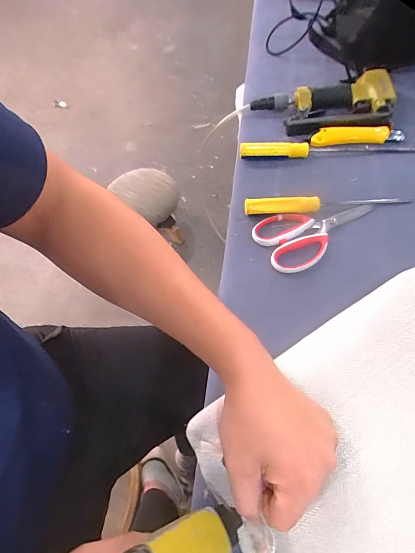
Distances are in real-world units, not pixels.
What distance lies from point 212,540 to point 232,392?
104mm

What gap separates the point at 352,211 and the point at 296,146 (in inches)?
6.16

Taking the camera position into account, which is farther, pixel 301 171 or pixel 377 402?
pixel 301 171

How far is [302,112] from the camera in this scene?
60.9 centimetres

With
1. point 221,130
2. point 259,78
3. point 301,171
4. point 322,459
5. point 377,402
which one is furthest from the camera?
point 221,130

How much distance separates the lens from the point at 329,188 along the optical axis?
540mm

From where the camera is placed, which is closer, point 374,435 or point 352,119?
point 374,435

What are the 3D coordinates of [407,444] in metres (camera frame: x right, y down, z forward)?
(0.179, 0.150, 0.297)

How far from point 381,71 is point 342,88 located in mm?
68

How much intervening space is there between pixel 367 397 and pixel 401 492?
3.05 inches

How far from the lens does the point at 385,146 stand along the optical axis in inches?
22.74

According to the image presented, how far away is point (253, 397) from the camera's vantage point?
273 mm

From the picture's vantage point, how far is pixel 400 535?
266 millimetres

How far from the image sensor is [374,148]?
577 millimetres

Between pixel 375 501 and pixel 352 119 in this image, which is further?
pixel 352 119

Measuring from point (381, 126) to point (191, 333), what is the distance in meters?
0.54

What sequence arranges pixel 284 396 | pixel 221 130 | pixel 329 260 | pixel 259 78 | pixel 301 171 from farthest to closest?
pixel 221 130 > pixel 259 78 > pixel 301 171 > pixel 329 260 > pixel 284 396

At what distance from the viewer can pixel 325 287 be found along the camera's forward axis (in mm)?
464

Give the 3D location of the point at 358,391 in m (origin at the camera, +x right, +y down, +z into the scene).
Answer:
(0.147, 0.112, 0.324)

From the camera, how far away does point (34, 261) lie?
1.41m

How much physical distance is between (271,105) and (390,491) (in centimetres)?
63.7

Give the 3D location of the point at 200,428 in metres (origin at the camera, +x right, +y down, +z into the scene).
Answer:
(-0.007, 0.157, 0.343)

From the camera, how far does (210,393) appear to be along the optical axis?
38.8cm
